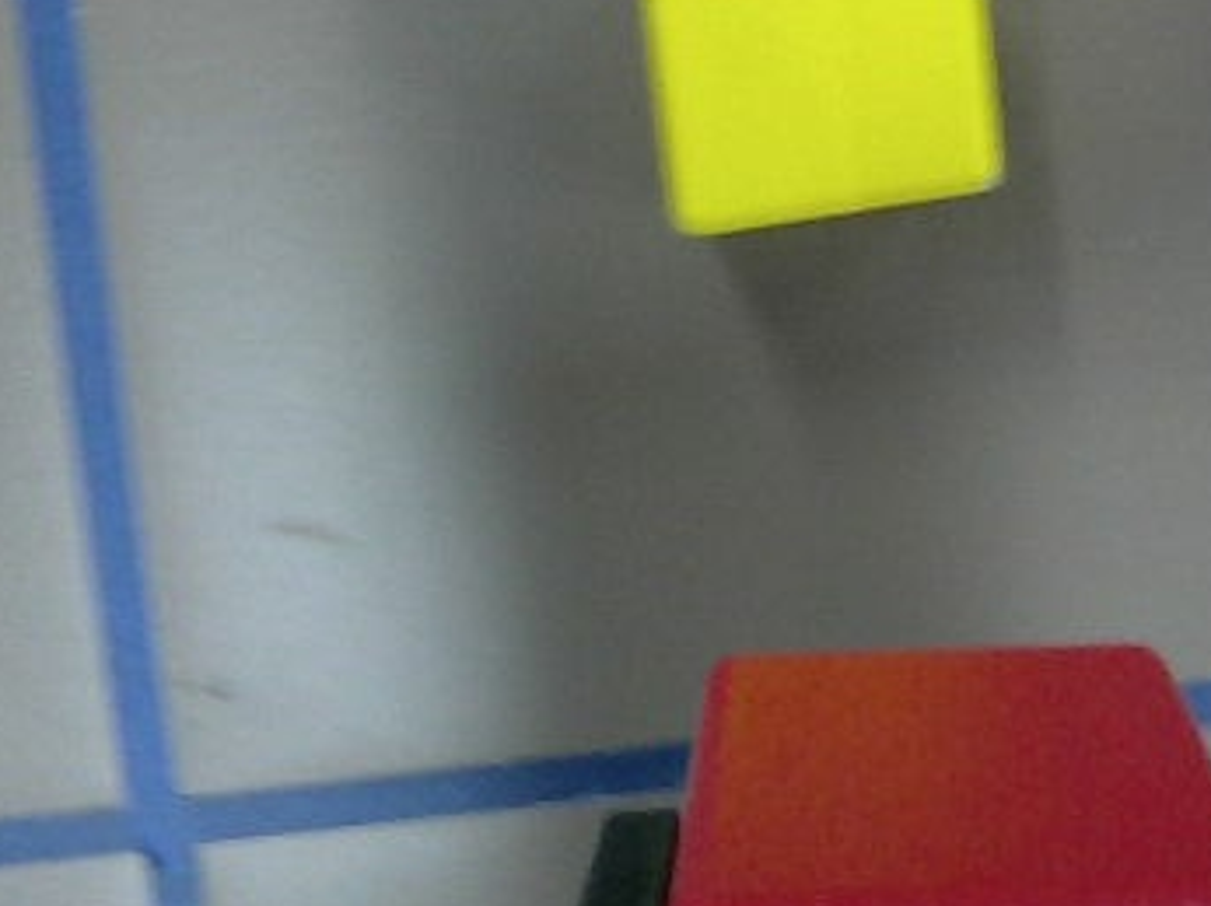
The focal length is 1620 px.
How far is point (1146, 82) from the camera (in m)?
0.29
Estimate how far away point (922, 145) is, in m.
0.24
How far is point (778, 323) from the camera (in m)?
0.30
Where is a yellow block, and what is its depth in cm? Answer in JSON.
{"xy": [820, 40], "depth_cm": 24.2}
